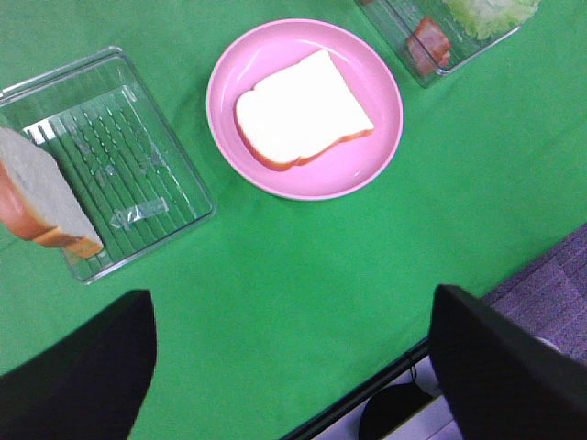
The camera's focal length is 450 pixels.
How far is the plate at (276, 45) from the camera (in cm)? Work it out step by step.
Physical size: about 21.1 cm
Opposite edges: (206, 109), (402, 109)
Apparent size = 402 - 206 = 196 px
Distance = focal length * physical size / apparent size = 450 * 21.1 / 196 = 48.4 cm
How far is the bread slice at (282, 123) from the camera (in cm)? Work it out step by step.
Physical size: about 13.2 cm
Opposite edges: (245, 143), (349, 89)
Apparent size = sqrt((349 - 245)^2 + (143 - 89)^2) = 117 px
Distance = focal length * physical size / apparent size = 450 * 13.2 / 117 = 50.8 cm
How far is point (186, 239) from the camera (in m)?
0.46
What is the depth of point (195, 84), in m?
0.50
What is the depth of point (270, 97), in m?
0.48
